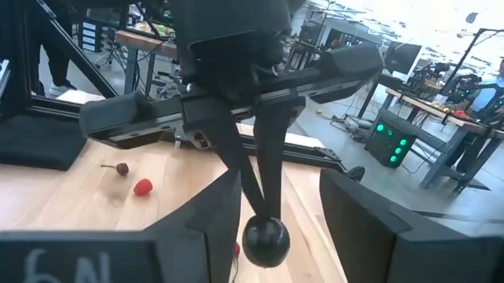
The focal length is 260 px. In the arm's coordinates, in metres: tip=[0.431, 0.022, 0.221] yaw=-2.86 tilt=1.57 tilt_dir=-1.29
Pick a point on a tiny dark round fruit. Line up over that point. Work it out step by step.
Tiny dark round fruit: at (266, 240)
Where the gripper would land: (249, 255)
Gap right in the picture ≈ 0.006 m
Gap up in the picture ≈ 0.004 m
Picture right, in the arm's axes = (cos(yaw), sin(yaw)) = (cos(-2.86), sin(-2.86)) = (-0.961, -0.278)
Picture up, in the arm's axes = (-sin(yaw), cos(yaw)) = (0.278, -0.961)
Move = gap right × picture right + gap up × picture up = 0.006 × (-0.961, -0.278) + 0.004 × (0.278, -0.961) = (-0.005, -0.006) m
New position = tip + move = (0.431, 0.022) + (-0.005, -0.006) = (0.426, 0.016) m
Length of the move = √((-0.005)² + (-0.006)²) = 0.008 m
Lined up already (within 0.02 m)? 0.008 < 0.02, so yes
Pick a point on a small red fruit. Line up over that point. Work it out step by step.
Small red fruit: at (142, 189)
Where the gripper would land: (249, 255)
Gap right in the picture ≈ -0.132 m
Gap up in the picture ≈ 0.250 m
Picture right, in the arm's axes = (cos(yaw), sin(yaw)) = (cos(-2.86), sin(-2.86)) = (-0.961, -0.278)
Picture up, in the arm's axes = (-sin(yaw), cos(yaw)) = (0.278, -0.961)
Move = gap right × picture right + gap up × picture up = -0.132 × (-0.961, -0.278) + 0.250 × (0.278, -0.961) = (0.196, -0.204) m
New position = tip + move = (0.431, 0.022) + (0.196, -0.204) = (0.627, -0.182) m
Length of the move = √(0.196² + (-0.204)²) = 0.283 m
Lined up already (within 0.02 m)? 0.283 ≥ 0.02, so no
